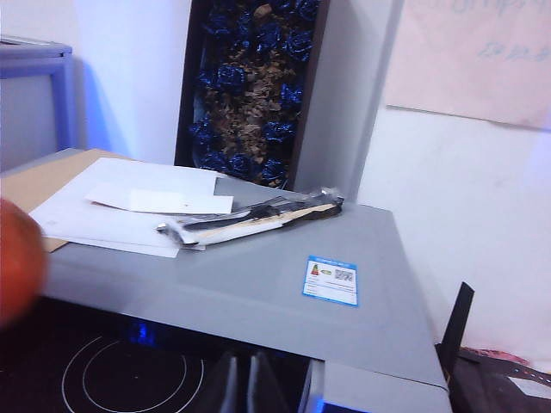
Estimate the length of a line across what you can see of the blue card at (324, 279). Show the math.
Real span: about 4.5 cm
Endpoints: (304, 275), (357, 286)
Span in pixels = sqrt((357 - 304)^2 + (286 - 275)^2) = 54 px
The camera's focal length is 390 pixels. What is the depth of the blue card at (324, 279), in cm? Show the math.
Distance from the camera = focal length * real span / span in pixels = 390 * 4.5 / 54 = 32.5 cm
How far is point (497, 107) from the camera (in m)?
0.548
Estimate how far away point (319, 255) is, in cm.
36.6
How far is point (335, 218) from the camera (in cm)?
45.0
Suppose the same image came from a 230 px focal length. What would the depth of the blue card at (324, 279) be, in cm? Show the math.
Distance from the camera = focal length * real span / span in pixels = 230 * 4.5 / 54 = 19.2 cm
